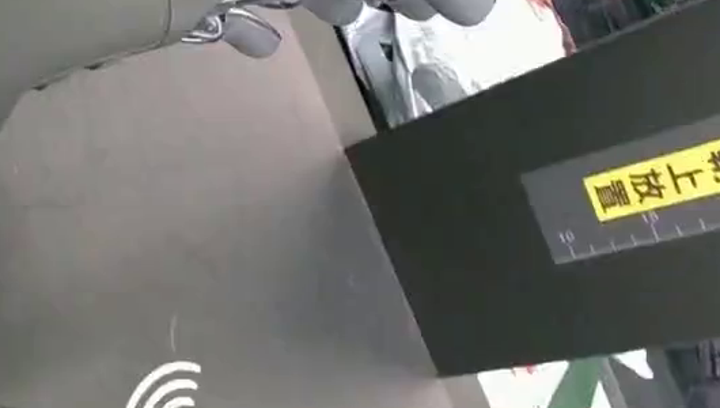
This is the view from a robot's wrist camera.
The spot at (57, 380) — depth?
19.2 centimetres
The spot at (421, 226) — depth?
36.1 centimetres
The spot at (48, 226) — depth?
20.1 centimetres
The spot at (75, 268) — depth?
20.6 centimetres
